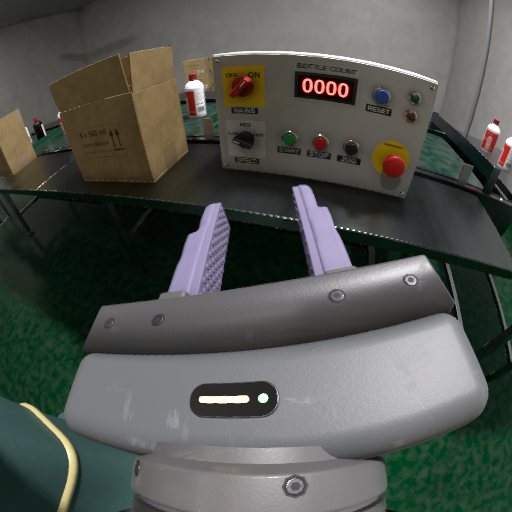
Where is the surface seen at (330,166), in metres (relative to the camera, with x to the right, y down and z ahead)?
(0.137, -0.164, 0.421)

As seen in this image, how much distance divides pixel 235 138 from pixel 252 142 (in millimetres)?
32

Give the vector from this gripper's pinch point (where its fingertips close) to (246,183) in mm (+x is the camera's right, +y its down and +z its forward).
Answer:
(-20, -108, 306)

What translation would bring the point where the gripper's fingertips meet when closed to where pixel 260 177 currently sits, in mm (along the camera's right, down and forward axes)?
(7, -125, 320)

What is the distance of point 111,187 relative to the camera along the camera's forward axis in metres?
0.48

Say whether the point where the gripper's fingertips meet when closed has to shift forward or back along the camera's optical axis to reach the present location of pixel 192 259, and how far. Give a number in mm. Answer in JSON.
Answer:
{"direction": "back", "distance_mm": 43}

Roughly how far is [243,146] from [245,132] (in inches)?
1.11

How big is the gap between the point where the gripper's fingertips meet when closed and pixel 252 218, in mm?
255

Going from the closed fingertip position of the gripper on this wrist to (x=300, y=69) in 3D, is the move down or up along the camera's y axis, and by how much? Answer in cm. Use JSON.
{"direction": "up", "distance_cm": 26.2}

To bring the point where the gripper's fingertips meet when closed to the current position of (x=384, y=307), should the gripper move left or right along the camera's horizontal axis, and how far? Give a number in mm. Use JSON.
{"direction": "right", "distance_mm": 28}

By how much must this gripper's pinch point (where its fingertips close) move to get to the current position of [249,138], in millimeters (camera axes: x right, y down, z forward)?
(-14, -184, 266)

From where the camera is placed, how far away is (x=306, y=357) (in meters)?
0.05

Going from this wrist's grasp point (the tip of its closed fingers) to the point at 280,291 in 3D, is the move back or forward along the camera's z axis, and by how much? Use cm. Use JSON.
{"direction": "back", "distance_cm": 8.5}

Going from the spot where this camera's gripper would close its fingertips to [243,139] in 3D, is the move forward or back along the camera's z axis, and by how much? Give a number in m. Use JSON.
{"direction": "forward", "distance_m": 0.263}

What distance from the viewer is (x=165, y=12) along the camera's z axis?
2.91m

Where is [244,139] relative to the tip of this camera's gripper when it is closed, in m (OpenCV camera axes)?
(-0.023, -0.181, 0.264)

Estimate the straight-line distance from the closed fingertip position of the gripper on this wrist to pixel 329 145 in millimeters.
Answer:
318

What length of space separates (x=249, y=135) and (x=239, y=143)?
25mm

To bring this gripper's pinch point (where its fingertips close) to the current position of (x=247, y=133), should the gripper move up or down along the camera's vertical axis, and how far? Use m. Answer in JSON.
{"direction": "up", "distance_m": 0.192}

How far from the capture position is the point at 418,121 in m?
0.30
